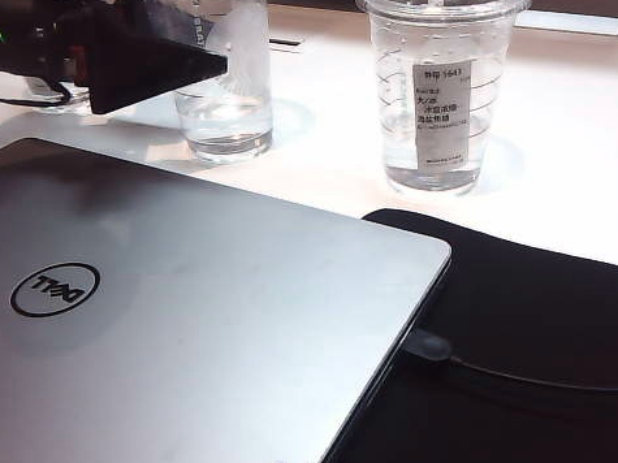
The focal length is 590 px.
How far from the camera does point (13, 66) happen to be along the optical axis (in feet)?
1.268

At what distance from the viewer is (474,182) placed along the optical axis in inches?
14.92

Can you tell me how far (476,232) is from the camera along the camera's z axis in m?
0.331

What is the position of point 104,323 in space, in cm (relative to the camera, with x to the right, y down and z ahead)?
(-9.0, 4.1, 26.9)

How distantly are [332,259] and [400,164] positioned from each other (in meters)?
0.105

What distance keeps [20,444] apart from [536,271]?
24.3 cm

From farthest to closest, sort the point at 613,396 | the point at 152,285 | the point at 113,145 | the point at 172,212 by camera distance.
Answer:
1. the point at 113,145
2. the point at 172,212
3. the point at 152,285
4. the point at 613,396

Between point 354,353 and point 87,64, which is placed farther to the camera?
point 87,64

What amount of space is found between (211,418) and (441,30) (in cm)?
21.9

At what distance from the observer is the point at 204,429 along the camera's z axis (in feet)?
0.711

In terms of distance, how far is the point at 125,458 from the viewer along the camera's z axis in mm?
210

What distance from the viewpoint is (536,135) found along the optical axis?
17.18 inches

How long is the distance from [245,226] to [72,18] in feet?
0.518

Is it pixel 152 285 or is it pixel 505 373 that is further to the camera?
pixel 152 285

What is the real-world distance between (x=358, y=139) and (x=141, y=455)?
0.983ft

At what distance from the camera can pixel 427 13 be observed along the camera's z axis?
303 mm

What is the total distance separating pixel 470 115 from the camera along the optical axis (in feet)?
1.113

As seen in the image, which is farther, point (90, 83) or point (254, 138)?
point (254, 138)

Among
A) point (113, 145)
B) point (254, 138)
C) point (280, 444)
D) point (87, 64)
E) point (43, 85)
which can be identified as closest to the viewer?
point (280, 444)

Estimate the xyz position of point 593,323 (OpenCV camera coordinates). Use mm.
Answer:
(132, 42, 265)

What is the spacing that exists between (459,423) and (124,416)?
5.05 inches

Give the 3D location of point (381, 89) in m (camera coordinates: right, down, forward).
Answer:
(0.043, -0.084, 0.353)

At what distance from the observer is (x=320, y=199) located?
0.385m
